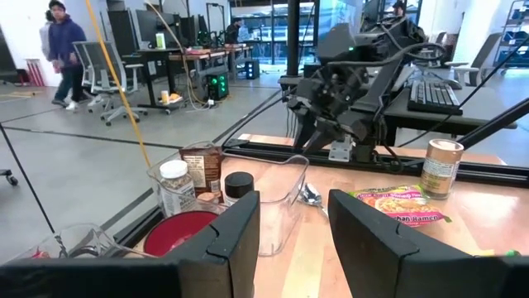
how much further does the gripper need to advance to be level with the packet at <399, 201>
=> 0.312 m.
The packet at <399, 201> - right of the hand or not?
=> Yes.
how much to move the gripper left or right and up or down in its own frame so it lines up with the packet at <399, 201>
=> Right: 0.221 m and down: 0.185 m.
